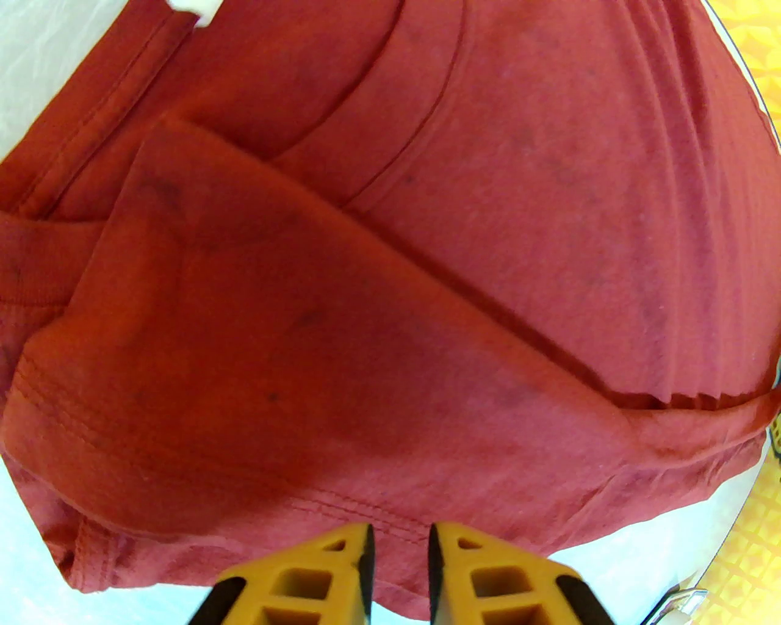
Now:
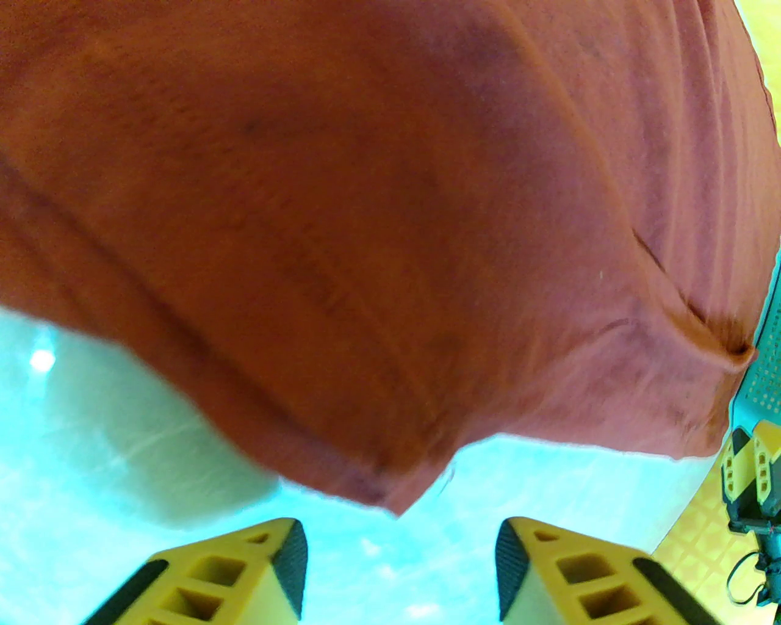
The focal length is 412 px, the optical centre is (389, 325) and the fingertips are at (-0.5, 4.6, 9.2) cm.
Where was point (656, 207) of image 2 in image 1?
[656, 364]
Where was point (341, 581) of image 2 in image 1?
out of view
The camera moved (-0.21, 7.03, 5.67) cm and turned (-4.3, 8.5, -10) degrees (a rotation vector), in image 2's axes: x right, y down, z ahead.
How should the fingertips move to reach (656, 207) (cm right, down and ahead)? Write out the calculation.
Match in image 1: (656, 364)
Lens distortion: too large to triangulate
Estimated depth ~ 13.2 cm
Right of the camera ~ 10.7 cm
Down from the camera ~ -4.7 cm
Offset = (right, down, depth) - fingertips = (10.7, -4.7, 13.2) - (-0.5, 4.6, 9.2) = (11.2, -9.3, 4.0) cm
Would closing now pinch that exact spot? no
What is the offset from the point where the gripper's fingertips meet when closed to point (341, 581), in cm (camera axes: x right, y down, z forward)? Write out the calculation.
Match in image 1: out of view, so can't triangulate
Estimated depth ~ 12.6 cm
Right of the camera ~ -1.8 cm
Down from the camera ~ 9.3 cm
Offset = (right, down, depth) - fingertips = (-1.8, 9.3, 12.6) - (-0.5, 4.6, 9.2) = (-1.3, 4.7, 3.4) cm
Would closing now pinch that exact spot? no
